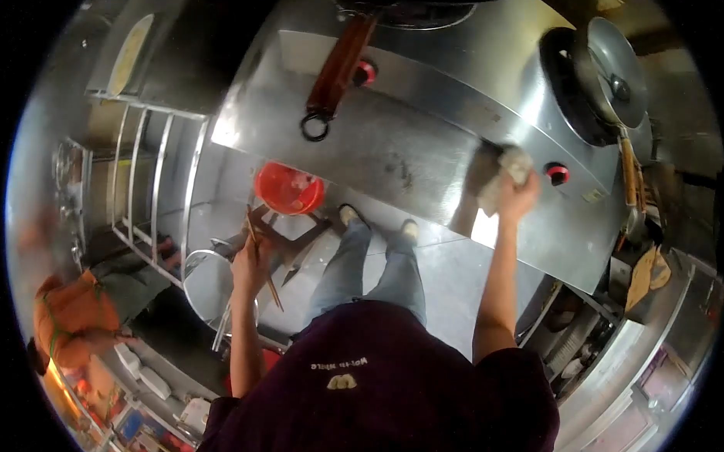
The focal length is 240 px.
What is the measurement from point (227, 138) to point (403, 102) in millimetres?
422

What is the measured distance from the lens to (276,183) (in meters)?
1.035

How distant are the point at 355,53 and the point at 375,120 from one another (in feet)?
0.916

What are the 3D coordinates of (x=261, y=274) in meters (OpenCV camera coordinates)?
(-0.185, 0.088, 0.403)

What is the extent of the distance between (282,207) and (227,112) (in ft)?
1.940

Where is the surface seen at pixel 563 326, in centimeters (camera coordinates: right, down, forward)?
(147.8, 75.1, 115.7)

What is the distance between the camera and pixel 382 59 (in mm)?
417

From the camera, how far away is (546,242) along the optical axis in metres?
0.493

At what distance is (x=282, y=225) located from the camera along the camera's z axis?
51.57 inches

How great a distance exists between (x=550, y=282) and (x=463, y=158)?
1.646m

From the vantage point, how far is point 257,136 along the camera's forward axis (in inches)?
19.23

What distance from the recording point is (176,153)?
136.7 centimetres

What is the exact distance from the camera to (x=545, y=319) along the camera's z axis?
46.74 inches

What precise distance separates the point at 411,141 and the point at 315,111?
1.053 ft

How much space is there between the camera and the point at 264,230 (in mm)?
887

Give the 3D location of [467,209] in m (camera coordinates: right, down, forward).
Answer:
(0.237, -0.039, 0.499)

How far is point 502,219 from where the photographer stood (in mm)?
390
